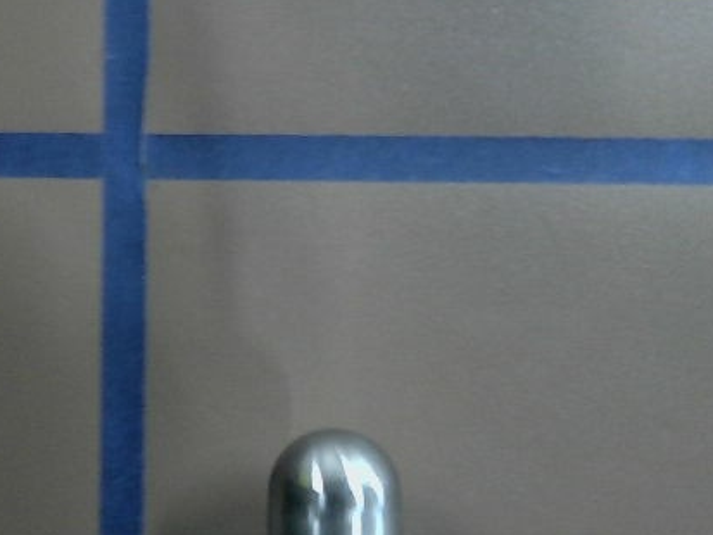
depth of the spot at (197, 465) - 17.4 cm.
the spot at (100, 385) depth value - 17.2 cm.
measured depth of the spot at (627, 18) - 17.9 cm.
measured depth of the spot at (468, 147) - 17.7 cm.
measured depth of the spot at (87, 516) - 17.2 cm.
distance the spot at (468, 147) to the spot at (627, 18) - 4.3 cm.
